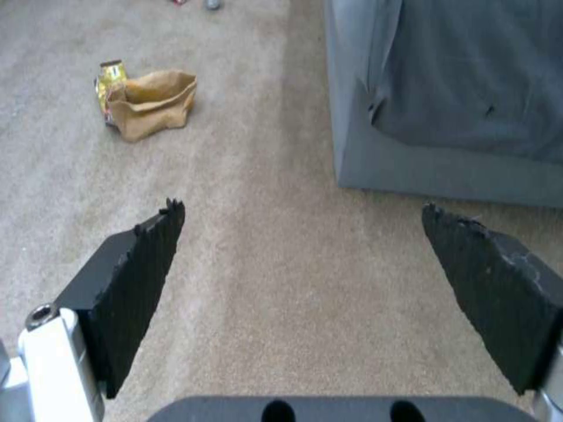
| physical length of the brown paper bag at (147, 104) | 17.4cm |
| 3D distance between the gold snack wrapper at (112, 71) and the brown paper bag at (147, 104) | 20.0cm |
